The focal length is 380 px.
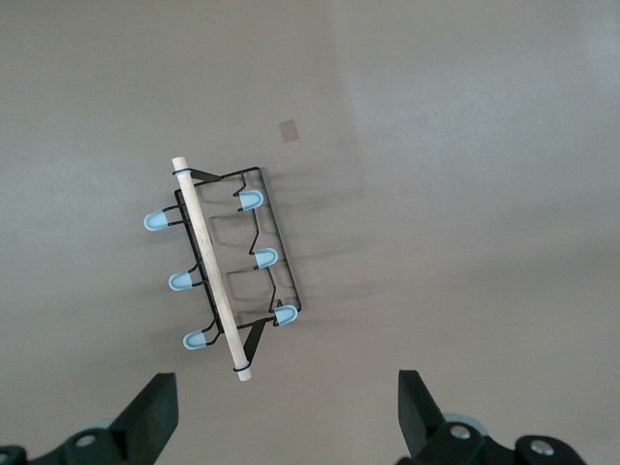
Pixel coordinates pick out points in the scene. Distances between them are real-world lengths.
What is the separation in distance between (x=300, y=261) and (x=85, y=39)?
0.443 meters

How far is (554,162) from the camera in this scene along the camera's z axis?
56.5 cm

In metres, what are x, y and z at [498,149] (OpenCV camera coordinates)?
(0.279, -0.131, 0.561)

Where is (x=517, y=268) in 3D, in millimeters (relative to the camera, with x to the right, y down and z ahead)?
(319, 50, 581)

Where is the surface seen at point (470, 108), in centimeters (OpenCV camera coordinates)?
(23.3, -18.9, 55.3)

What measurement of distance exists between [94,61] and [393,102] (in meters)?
0.436

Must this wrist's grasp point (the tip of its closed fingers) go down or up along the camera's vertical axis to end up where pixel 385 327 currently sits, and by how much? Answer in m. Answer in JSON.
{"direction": "down", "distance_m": 0.080}

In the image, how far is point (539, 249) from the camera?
0.578m

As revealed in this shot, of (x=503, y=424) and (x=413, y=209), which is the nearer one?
(x=413, y=209)

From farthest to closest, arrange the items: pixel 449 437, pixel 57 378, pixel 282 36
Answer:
pixel 57 378 → pixel 282 36 → pixel 449 437

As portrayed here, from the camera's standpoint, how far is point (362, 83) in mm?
546

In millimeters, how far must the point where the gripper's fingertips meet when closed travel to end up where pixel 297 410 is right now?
483

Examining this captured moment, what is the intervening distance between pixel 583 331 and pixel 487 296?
169 millimetres

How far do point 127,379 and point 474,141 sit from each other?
64.7 centimetres

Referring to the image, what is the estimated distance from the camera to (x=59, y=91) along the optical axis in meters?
0.537

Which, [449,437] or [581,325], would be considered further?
[581,325]

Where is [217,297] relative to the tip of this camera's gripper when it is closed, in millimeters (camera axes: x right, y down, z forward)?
(-91, 2, 232)

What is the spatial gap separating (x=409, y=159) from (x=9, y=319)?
0.656 metres

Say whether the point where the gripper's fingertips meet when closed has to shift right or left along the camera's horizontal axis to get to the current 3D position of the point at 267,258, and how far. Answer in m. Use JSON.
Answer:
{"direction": "left", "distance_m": 0.041}

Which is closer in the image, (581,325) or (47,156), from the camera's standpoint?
(47,156)

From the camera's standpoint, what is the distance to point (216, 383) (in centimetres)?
58.9

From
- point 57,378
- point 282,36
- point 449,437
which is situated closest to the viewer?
point 449,437

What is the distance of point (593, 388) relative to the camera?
0.605m

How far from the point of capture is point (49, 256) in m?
0.562

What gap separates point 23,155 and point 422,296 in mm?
632

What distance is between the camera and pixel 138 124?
545mm

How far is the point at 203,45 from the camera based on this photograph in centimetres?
53.5
